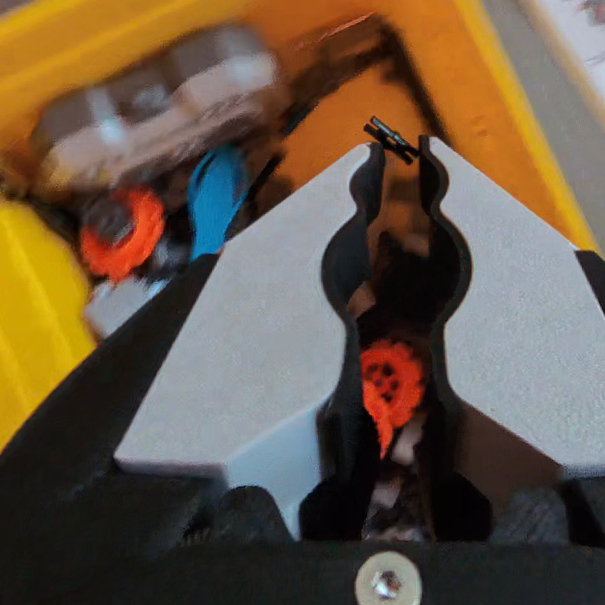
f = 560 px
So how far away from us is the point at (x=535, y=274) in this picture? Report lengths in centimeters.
That's 8.6 centimeters.
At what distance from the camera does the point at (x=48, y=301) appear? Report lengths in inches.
It's 10.5 inches away.
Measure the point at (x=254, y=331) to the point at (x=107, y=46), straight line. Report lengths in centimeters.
Close to 18.4 centimeters.
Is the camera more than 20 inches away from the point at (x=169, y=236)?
No.
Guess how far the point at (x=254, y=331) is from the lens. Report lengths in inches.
Roughly 3.4 inches from the viewpoint.
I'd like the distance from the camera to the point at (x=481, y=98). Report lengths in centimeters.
18.8 centimeters.
